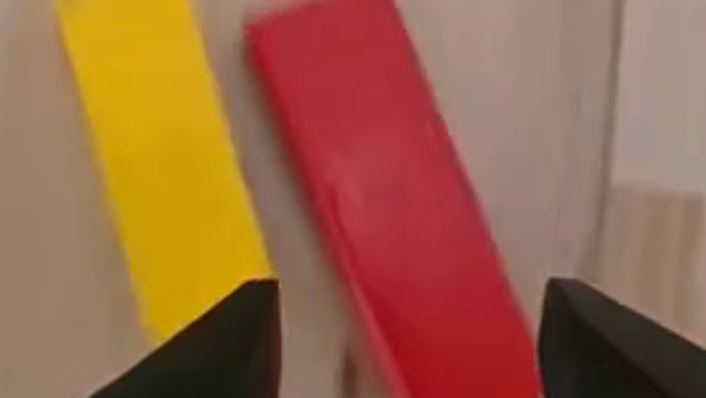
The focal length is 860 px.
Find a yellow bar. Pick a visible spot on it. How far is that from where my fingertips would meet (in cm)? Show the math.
Where the fingertips would meet: at (413, 319), depth ≈ 10.9 cm
Yellow bar: at (163, 144), depth ≈ 15.8 cm
Ahead = object depth − fingertip depth = 15.8 − 10.9 = 4.9 cm
Right of the fingertips ≈ -4.1 cm
Down from the fingertips ≈ -2.4 cm
Straight-line distance = √(ahead² + right² + down²) = √(4.9² + (-4.1)² + (-2.4)²) = 6.8 cm
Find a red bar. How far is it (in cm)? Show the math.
Location: (396, 240)
Edge pixels: (325, 242), (467, 183)
Span in pixels = √((467 − 325)² + (242 − 183)²) = 154 px
Actual span ≈ 3.0 cm
Depth = focal length × actual span / span in pixels = 860 × 3.0 / 154 = 16.8 cm
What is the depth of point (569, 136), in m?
0.187
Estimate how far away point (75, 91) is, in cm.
17.1
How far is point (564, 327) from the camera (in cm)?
9.6
